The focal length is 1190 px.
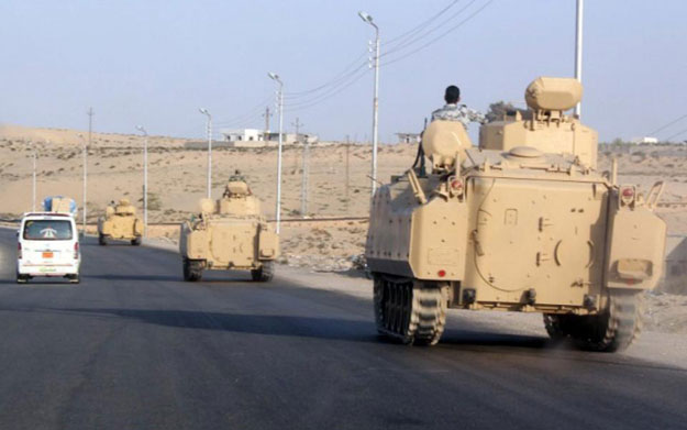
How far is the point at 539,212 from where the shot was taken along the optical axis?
48.0ft

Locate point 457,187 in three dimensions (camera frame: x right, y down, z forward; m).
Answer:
(1.40, -0.34, 14.52)

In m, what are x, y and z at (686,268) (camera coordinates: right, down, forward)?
(9.77, 1.53, 33.78)

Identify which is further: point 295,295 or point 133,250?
point 133,250

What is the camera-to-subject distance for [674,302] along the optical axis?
84.8ft

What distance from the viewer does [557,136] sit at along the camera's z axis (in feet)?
55.4

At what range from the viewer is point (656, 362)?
14.9 m

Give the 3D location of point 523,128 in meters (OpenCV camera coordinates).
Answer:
(2.56, -1.23, 16.81)

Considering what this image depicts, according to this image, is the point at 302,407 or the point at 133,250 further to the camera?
the point at 133,250

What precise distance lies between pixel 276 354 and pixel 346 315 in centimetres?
807

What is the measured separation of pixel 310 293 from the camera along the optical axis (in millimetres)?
30109

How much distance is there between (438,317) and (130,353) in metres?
3.82

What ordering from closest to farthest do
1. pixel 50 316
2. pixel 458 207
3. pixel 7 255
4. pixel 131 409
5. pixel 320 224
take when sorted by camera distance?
pixel 131 409 < pixel 458 207 < pixel 50 316 < pixel 7 255 < pixel 320 224

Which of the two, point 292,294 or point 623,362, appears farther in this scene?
point 292,294

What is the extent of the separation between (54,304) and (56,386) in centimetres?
1312

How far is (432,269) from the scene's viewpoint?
47.2ft

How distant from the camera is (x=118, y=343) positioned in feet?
51.4

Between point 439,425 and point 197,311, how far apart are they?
13251 mm

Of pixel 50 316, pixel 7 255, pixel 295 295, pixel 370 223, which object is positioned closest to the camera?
pixel 370 223

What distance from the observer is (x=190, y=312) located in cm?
2184

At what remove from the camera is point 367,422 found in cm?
948

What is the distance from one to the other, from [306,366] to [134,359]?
7.09ft

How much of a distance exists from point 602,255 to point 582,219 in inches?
20.9
